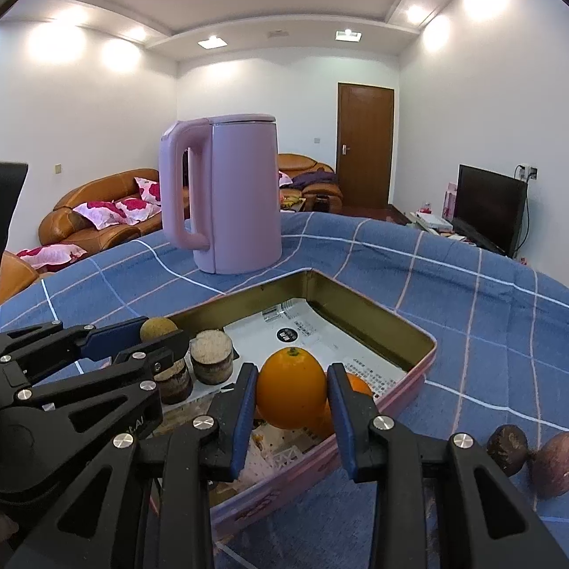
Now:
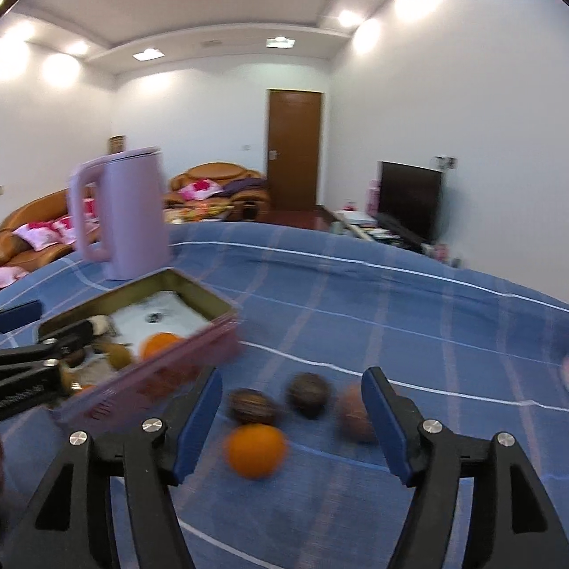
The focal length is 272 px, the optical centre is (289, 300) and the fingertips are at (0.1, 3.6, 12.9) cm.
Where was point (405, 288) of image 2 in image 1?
[548, 318]
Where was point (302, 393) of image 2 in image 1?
[506, 451]
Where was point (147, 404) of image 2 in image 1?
[319, 478]
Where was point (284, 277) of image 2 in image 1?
[431, 292]
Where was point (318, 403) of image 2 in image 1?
[519, 460]
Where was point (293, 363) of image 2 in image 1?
[477, 408]
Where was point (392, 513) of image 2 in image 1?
out of view
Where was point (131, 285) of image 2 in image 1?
[256, 288]
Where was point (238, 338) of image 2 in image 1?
[425, 378]
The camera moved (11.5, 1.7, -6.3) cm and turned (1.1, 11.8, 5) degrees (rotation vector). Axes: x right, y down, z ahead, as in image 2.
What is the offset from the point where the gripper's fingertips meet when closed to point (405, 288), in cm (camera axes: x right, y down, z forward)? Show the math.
Same point in image 1: (548, 318)
Lens distortion: too large to triangulate
Depth by eye ≈ 33.9 cm
Right of the camera ≈ 15.5 cm
Down from the camera ≈ -1.5 cm
From the fingertips = (right, down, depth) - fingertips = (15.5, -1.5, 33.9) - (0.1, 3.6, 12.9) = (15.4, -5.1, 21.0) cm
Between the fingers? no
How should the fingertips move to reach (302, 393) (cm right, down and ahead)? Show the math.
Same point in image 1: (506, 451)
Lens distortion: too large to triangulate
Depth by eye ≈ 20.0 cm
Right of the camera ≈ 1.0 cm
Down from the camera ≈ 7.2 cm
From the fingertips = (right, down, depth) - fingertips = (1.0, 7.2, 20.0) - (0.1, 3.6, 12.9) = (0.9, 3.6, 7.1) cm
Between the fingers? no
